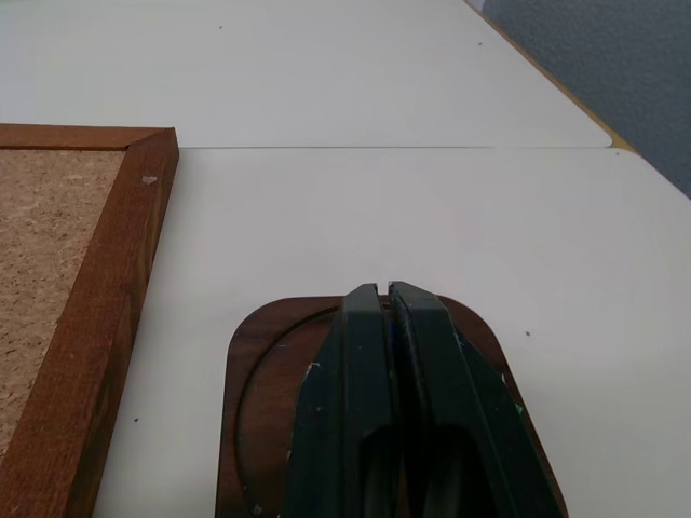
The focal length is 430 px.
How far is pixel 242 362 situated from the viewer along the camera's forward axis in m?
0.127

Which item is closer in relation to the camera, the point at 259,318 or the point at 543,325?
the point at 259,318

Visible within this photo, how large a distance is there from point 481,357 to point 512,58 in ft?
1.221

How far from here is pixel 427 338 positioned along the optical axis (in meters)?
0.070

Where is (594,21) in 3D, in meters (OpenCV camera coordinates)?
(0.269, -0.252, 0.445)

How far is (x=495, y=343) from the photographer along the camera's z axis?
0.467 ft

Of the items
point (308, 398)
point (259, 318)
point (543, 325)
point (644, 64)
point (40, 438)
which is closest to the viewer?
point (308, 398)

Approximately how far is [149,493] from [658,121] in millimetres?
498

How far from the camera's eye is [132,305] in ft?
0.469

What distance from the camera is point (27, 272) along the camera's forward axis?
0.477 ft

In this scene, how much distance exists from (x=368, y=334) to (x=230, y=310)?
0.296 ft

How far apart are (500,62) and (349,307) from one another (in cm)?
35.3

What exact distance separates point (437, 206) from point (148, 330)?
5.42 inches

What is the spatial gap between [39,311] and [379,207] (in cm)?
13.9

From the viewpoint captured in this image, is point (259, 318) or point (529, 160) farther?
point (529, 160)

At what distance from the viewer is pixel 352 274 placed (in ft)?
0.555

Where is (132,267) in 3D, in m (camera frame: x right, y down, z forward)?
(-0.073, 0.003, 0.149)

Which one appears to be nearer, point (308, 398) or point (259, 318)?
point (308, 398)

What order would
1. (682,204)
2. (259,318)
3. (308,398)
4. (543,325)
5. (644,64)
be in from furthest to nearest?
(644,64) → (682,204) → (543,325) → (259,318) → (308,398)

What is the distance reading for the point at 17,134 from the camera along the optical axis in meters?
0.197

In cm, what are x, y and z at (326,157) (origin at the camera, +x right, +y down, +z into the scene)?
(-0.7, -5.4, 22.7)

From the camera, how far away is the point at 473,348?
0.071m

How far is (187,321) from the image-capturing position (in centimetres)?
14.7
